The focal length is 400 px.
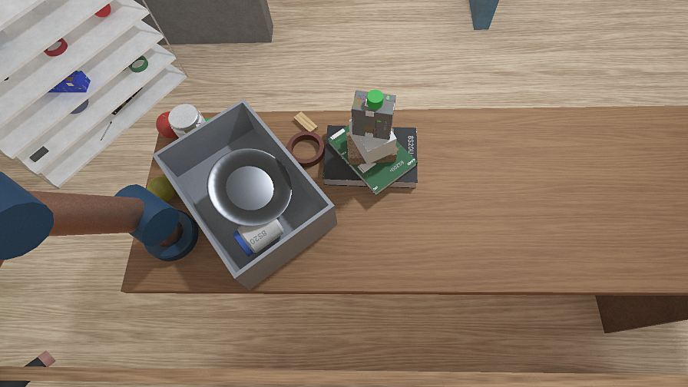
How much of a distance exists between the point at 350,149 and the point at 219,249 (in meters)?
0.382

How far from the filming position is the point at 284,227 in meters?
0.988

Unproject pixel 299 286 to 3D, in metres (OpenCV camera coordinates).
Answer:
(-0.103, 0.216, 0.930)

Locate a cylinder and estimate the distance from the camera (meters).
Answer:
[375, 99], 0.809 meters

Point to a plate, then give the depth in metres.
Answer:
(249, 187), 0.937 metres

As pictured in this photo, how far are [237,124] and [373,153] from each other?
1.273 feet

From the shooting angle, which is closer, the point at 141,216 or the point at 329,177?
the point at 141,216

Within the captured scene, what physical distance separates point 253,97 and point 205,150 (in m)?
1.174

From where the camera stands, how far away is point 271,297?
5.579 ft

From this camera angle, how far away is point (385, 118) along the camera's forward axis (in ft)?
2.742

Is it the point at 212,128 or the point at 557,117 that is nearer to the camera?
the point at 212,128

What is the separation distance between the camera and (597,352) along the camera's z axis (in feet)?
5.125

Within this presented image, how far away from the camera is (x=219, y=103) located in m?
2.140

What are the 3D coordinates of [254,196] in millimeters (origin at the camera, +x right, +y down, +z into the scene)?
(-209, 8, 934)

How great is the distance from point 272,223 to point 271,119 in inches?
13.79

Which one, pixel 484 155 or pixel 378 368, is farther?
pixel 378 368

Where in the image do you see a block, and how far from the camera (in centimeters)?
[305,122], 110.2 centimeters

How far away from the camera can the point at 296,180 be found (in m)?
1.041

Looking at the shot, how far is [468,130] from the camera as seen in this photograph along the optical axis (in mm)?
1088

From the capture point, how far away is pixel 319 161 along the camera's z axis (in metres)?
1.061
